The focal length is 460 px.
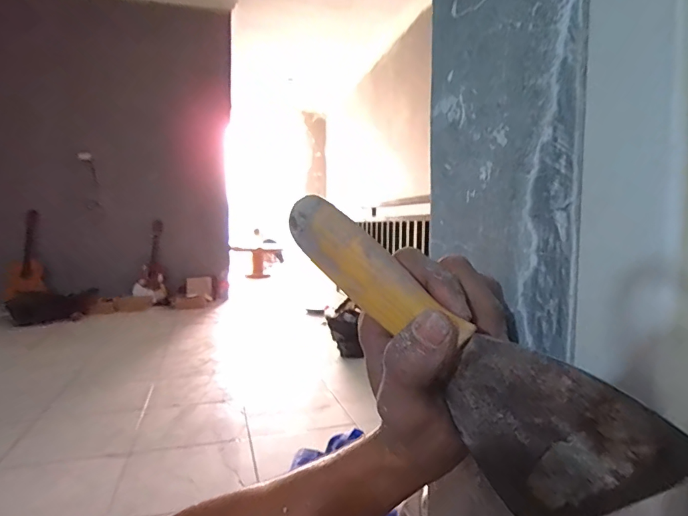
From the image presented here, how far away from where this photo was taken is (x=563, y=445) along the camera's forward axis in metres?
0.171

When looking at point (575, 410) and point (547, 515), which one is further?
point (547, 515)

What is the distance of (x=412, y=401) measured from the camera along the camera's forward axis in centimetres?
18.8

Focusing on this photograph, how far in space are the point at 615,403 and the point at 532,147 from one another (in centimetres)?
11.6

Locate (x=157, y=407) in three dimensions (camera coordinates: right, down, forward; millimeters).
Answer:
(-840, 677, 2075)

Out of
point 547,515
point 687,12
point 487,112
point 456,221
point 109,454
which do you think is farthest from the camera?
point 109,454

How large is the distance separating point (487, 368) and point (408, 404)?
0.115 feet

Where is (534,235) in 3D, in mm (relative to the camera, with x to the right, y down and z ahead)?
(87, -11, 212)

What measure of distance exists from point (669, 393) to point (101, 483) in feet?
6.058

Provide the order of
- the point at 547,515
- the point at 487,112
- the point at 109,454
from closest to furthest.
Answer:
1. the point at 547,515
2. the point at 487,112
3. the point at 109,454

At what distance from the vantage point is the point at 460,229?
0.275m

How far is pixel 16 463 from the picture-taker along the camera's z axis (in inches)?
60.76

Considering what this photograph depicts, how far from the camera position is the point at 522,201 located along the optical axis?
21.9 centimetres

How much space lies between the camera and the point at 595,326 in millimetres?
174

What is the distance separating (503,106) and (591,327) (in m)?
0.120

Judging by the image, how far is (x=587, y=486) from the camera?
0.171m

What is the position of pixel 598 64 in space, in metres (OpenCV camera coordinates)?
(0.095, -0.072, 0.173)

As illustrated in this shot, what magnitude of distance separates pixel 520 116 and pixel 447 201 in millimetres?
79

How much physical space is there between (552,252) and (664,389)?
0.068 meters

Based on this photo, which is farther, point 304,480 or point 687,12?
point 304,480

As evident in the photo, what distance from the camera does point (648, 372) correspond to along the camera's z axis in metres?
0.156

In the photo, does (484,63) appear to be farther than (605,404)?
Yes

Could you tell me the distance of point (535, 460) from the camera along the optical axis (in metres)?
0.184
